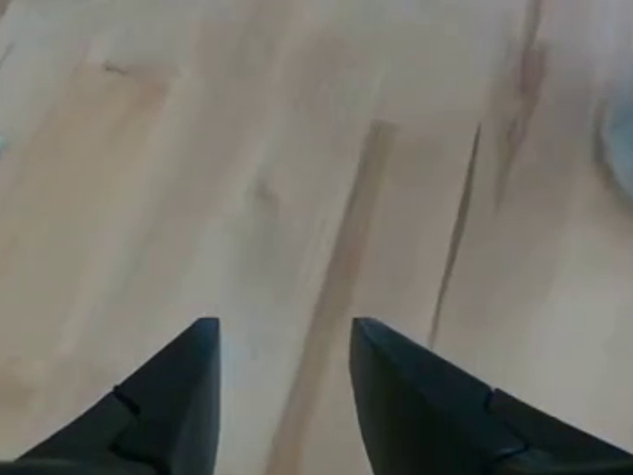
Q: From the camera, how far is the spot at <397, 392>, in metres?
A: 0.085 metres
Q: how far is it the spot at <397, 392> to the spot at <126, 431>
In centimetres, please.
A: 4.1 centimetres
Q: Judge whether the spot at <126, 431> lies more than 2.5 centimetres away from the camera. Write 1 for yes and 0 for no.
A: 1
